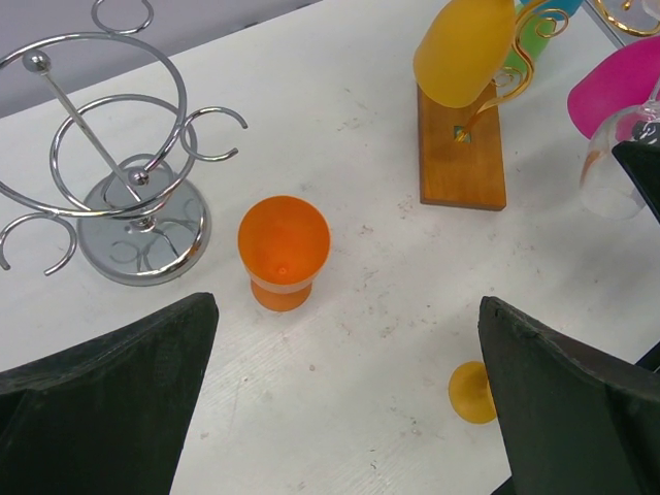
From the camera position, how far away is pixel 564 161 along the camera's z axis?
26.09 inches

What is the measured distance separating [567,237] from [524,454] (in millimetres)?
603

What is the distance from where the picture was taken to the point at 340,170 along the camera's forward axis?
61.1 centimetres

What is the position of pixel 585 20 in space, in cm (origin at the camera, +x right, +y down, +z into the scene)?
(45.4, -40.4, 75.9)

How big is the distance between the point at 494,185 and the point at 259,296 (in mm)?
354

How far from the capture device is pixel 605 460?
6.7 cm

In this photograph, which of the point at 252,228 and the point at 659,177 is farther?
the point at 252,228

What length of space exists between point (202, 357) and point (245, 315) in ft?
1.337

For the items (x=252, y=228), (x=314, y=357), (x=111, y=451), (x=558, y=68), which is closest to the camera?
(x=111, y=451)

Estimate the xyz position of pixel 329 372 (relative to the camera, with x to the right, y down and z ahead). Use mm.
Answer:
(0, 149, 530)

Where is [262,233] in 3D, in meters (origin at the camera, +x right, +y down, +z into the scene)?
(-0.062, -0.013, 0.421)

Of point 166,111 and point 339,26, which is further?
point 339,26

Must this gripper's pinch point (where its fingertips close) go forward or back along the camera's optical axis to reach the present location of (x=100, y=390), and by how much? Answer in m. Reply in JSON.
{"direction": "back", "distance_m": 0.062}

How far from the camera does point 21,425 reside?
2.67 inches

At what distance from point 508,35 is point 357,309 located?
13.38 inches

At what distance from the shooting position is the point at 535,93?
0.695m

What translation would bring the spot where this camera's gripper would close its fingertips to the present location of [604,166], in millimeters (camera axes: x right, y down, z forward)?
(230, -88, 216)

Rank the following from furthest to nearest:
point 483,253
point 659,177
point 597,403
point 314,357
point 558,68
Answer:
point 558,68
point 483,253
point 314,357
point 659,177
point 597,403

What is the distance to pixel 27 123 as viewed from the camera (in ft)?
1.893

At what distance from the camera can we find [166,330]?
0.376 feet

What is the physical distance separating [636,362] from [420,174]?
1.297 feet

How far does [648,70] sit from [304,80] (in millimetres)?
426

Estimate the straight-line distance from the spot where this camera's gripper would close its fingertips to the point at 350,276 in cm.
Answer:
42.0

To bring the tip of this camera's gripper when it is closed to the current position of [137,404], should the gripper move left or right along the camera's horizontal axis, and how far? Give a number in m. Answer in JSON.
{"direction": "left", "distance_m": 0.048}

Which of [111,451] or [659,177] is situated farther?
[659,177]

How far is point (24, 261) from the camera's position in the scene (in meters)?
0.529

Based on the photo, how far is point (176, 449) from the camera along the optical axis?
0.399 ft
